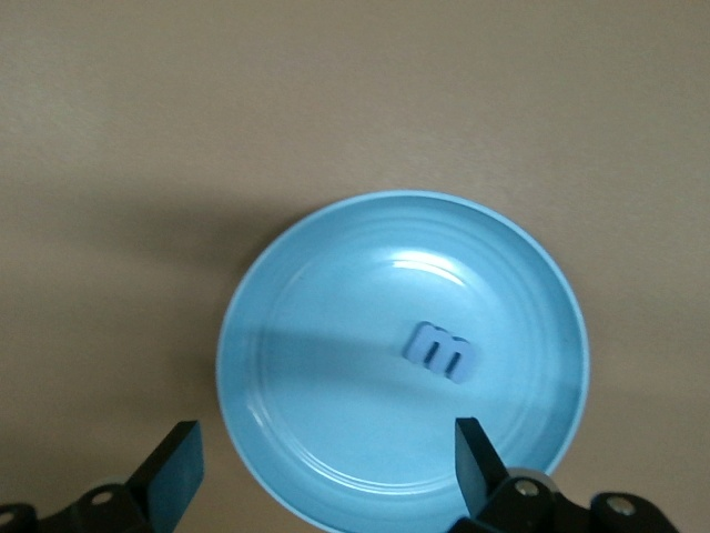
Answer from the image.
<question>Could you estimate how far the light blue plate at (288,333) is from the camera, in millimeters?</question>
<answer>About 240 mm.</answer>
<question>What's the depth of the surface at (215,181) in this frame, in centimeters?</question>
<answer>About 23.3 cm.</answer>
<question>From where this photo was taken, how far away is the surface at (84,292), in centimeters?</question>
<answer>24.1 cm.</answer>
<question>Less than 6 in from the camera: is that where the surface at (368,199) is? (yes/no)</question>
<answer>no</answer>
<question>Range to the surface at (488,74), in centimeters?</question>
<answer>I'd say 22.7 cm.</answer>
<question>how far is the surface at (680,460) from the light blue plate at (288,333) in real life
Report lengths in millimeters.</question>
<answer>Estimated: 250 mm.</answer>
